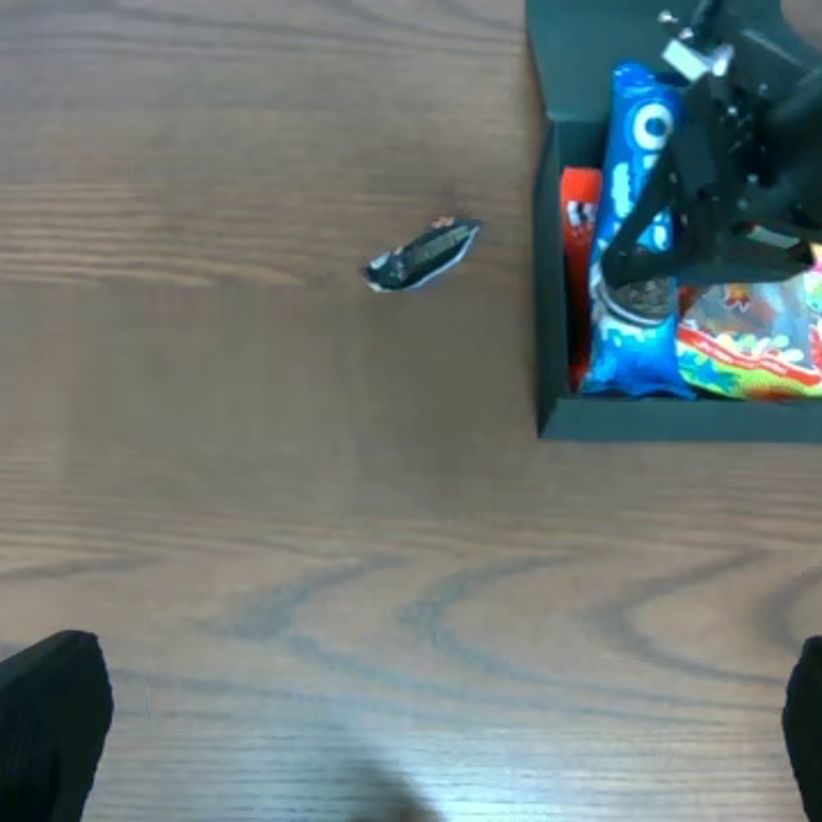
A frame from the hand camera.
Q1. Which direction and how far sideways to align the fingertips with the Oreo packet @ (635,316) in cm? Digits only. Use signs: + is right.
A1. 9.7

Q2. How far is the Oreo packet @ (635,316) beyond where the jaws currently end, along the gripper axis in cm? Digits only.
A2. 28.4

Q3. I want to know the distance between the gripper fingertips and the small black snack packet @ (407,266). In cm, please. Digits only.
A3. 40.3

